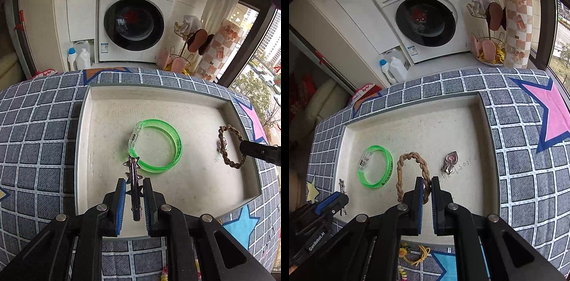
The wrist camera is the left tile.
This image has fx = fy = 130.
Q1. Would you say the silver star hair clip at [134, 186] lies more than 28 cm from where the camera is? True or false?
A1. false

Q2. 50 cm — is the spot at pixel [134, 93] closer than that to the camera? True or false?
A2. true

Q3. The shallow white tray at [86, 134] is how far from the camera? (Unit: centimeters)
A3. Maybe 17.1 cm.

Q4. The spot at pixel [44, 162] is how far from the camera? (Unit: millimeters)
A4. About 155 mm.

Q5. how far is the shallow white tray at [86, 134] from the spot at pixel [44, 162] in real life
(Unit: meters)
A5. They're about 0.078 m apart.

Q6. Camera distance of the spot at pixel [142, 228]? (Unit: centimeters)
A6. Estimated at 13.8 cm.

